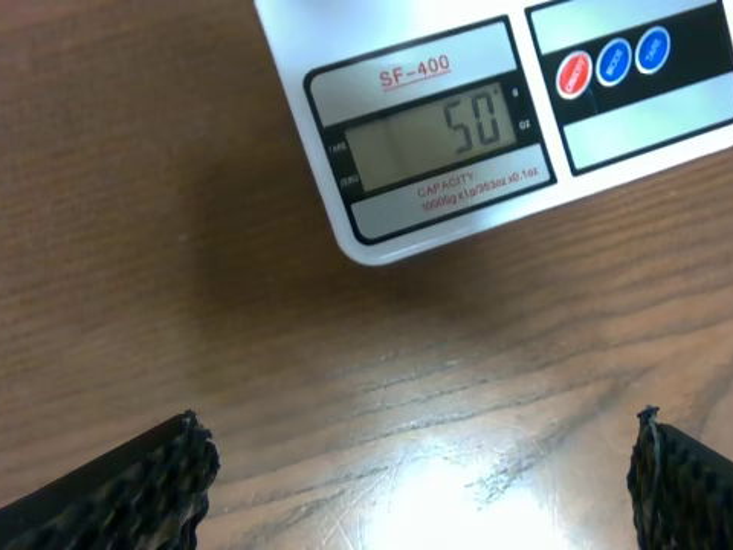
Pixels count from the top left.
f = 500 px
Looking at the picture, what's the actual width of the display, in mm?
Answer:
19
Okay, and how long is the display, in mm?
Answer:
50
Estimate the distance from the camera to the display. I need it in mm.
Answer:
154
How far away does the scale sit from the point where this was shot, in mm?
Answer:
155
